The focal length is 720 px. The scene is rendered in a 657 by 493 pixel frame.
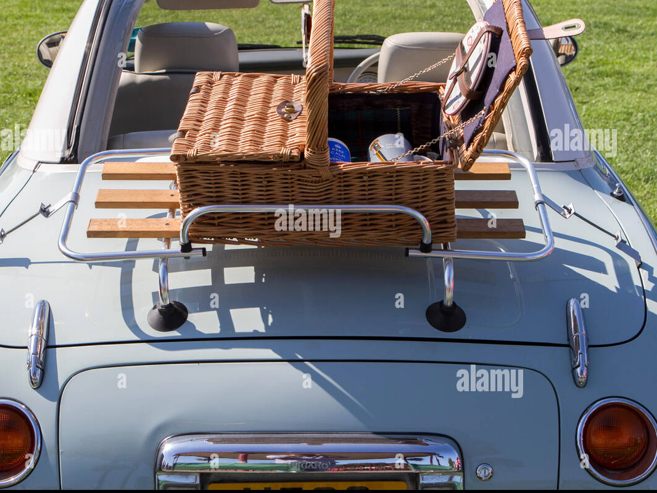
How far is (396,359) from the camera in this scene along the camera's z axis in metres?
1.76

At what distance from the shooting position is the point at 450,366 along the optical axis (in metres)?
1.76

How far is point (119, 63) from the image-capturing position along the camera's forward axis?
2.80 m

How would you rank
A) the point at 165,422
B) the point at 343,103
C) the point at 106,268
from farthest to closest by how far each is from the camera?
1. the point at 343,103
2. the point at 106,268
3. the point at 165,422

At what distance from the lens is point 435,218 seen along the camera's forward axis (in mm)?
1797

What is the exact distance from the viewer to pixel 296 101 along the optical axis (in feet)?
6.63

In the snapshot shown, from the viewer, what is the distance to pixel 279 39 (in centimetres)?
399

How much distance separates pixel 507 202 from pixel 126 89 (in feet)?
6.45

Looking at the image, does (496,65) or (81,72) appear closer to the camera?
(496,65)

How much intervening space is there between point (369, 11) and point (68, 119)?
1.91m

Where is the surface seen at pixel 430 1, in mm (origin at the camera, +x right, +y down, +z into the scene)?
(509, -1219, 3587)

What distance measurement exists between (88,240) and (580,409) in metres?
1.45

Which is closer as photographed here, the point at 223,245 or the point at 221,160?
the point at 221,160

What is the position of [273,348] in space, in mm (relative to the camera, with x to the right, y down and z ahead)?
(-137, 255, 1780)

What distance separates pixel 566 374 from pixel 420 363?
358mm

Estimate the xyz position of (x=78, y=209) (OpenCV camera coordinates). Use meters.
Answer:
(-0.82, -0.12, 2.32)

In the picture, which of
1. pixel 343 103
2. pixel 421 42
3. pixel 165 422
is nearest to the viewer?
pixel 165 422

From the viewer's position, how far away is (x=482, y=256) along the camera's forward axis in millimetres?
1787

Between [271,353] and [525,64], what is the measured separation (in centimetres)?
92

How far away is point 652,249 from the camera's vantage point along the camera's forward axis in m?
2.20

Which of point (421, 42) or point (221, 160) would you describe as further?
point (421, 42)

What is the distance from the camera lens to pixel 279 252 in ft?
6.80

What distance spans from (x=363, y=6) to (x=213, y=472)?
289 centimetres
